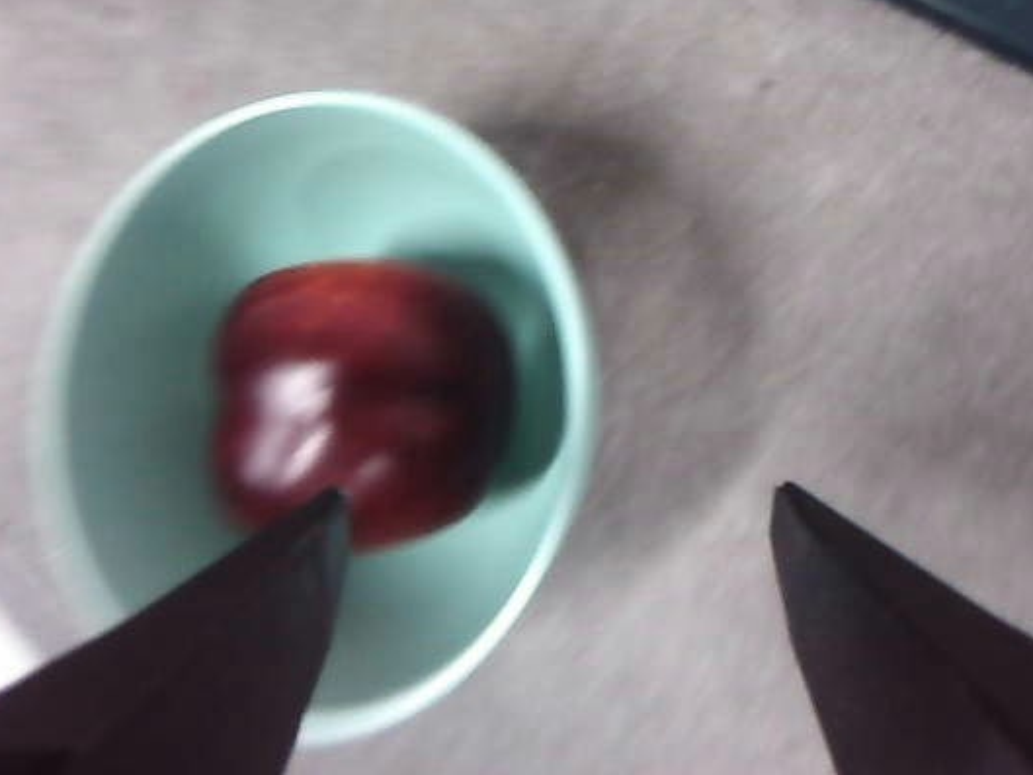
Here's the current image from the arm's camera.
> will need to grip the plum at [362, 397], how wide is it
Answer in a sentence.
The plum at [362, 397] measures 5.9 cm across.
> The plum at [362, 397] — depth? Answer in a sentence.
The image puts the plum at [362, 397] at a depth of 16.8 cm.
